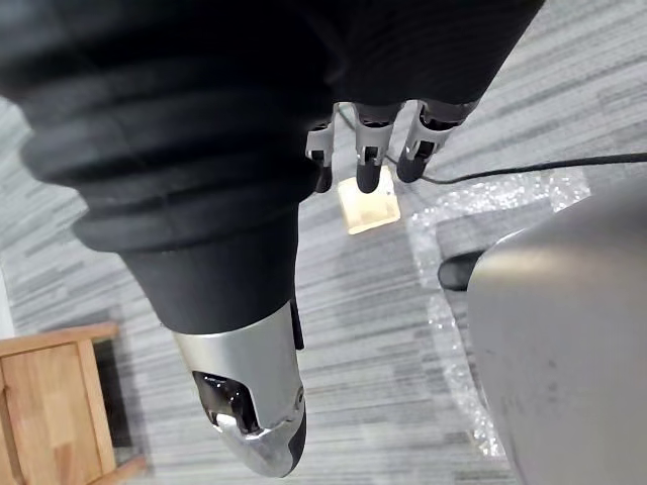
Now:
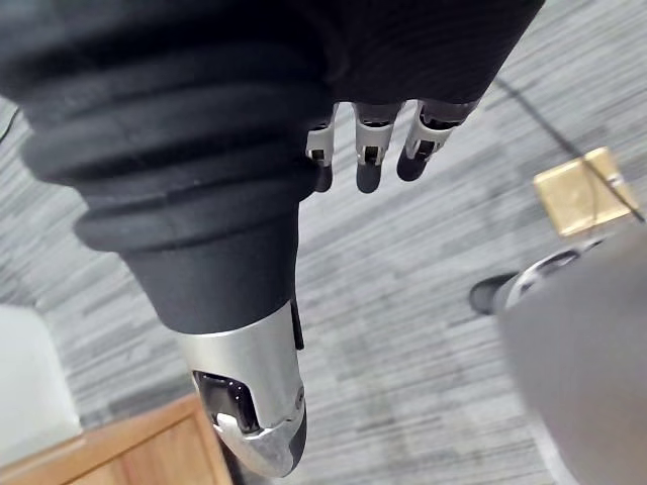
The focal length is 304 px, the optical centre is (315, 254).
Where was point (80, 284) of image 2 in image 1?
[24, 228]
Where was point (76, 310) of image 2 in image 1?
[20, 251]
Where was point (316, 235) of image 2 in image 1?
hidden
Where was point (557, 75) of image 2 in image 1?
hidden
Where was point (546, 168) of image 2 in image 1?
hidden
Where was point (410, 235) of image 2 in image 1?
hidden
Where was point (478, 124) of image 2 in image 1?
hidden
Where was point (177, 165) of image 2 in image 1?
on the gripper
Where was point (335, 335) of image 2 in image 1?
hidden
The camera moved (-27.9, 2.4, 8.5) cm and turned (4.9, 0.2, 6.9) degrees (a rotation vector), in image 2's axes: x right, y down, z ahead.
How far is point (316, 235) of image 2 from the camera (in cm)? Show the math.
Match in image 1: hidden, so can't triangulate
Depth: about 68.2 cm
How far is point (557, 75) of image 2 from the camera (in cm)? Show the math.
Match in image 1: hidden, so can't triangulate
Depth: about 52.2 cm
